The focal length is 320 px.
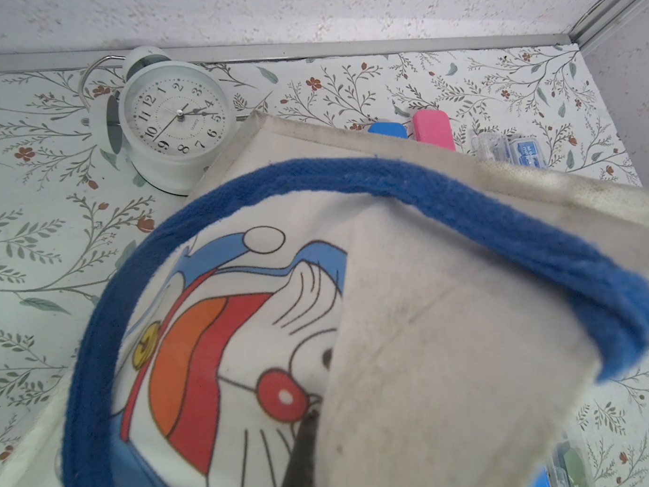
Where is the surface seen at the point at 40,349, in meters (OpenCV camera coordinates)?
(-0.242, 0.085, 0.268)

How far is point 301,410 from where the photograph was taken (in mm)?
97

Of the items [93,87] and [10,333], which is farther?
[93,87]

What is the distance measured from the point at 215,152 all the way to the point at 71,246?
0.156m

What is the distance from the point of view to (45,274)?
0.282 metres

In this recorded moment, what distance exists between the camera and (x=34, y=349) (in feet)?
0.877

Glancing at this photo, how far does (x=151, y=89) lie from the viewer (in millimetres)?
302

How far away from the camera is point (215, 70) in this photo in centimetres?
37.8

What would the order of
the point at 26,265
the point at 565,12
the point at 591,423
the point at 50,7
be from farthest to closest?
1. the point at 565,12
2. the point at 591,423
3. the point at 50,7
4. the point at 26,265

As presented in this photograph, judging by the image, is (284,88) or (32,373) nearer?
(32,373)

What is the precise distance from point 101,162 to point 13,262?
11.2 cm

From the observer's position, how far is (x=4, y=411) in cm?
25.2

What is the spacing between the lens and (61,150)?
1.038 ft

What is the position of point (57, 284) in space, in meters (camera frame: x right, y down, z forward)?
(-0.238, 0.034, 0.282)

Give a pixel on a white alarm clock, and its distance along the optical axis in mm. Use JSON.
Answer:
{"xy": [176, 123], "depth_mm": 295}

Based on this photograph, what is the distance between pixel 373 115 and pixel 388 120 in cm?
2.2

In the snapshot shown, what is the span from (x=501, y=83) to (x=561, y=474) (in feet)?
1.612

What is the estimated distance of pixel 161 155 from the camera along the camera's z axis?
276 mm
